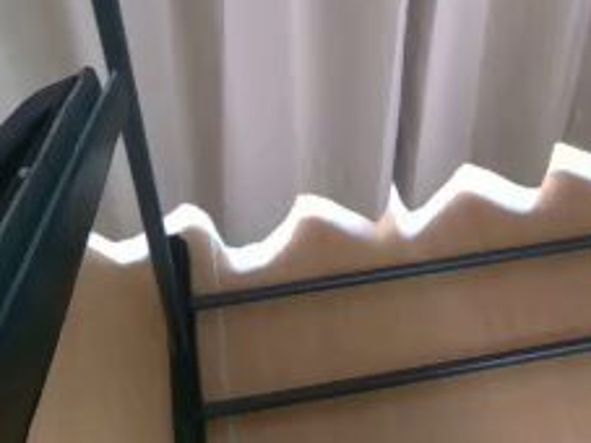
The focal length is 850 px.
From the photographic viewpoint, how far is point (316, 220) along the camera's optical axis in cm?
134.8

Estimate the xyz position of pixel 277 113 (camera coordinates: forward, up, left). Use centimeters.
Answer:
(115.1, 14.7, 2.3)

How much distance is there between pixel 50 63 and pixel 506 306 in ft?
2.316

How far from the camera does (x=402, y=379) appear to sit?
1.166 metres

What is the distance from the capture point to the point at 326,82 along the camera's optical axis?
113.1 cm

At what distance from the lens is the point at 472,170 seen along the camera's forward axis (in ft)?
4.467

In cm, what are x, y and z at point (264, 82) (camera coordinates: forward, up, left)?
(108.7, 17.9, 3.9)

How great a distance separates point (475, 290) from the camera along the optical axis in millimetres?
1258

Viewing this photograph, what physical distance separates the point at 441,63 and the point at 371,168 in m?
0.207

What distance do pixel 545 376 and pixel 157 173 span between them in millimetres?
602

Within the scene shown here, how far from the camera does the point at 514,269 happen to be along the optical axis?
4.194 feet

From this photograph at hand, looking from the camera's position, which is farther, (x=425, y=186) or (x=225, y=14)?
(x=425, y=186)

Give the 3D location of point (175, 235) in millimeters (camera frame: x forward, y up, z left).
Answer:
(1306, -18, 176)

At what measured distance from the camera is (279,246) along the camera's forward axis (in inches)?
52.00

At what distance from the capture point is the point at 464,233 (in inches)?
52.11

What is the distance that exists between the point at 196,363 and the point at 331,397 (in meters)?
0.189

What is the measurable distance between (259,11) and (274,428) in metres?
0.536

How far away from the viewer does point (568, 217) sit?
1.334 meters

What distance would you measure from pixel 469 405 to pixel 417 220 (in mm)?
312
